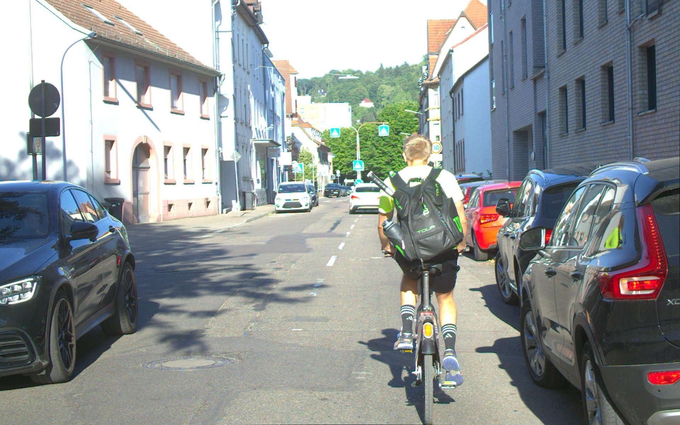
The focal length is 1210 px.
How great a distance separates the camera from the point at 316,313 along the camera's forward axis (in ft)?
46.1

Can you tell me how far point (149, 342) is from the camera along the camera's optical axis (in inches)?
467

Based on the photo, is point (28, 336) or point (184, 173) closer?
point (28, 336)

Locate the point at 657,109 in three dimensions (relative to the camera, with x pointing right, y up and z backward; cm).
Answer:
(596, 182, -2261)

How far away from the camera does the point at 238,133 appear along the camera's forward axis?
60.1 m

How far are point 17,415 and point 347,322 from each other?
5483 millimetres

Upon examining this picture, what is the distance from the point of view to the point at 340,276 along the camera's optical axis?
19.1 meters

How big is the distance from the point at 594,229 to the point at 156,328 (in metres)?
6.62

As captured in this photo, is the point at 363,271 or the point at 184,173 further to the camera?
the point at 184,173

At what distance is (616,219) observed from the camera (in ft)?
22.1

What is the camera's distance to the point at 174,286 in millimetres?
18154

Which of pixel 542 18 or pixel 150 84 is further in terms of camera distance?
pixel 150 84

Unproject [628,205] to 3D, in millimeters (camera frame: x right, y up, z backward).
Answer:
(1572, 17, -6571)

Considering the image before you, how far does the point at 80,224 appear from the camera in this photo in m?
10.8

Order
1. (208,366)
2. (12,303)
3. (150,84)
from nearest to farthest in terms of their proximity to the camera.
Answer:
(12,303)
(208,366)
(150,84)

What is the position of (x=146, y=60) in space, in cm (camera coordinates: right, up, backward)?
(-745, 572, -4725)

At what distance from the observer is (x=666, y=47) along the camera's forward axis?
21.1 meters

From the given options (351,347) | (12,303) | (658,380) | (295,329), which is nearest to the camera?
(658,380)

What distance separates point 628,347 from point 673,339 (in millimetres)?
217

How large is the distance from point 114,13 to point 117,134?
7752mm

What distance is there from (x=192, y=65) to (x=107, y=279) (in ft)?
140

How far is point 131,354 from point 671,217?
20.8 ft

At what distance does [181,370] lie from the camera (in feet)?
32.7
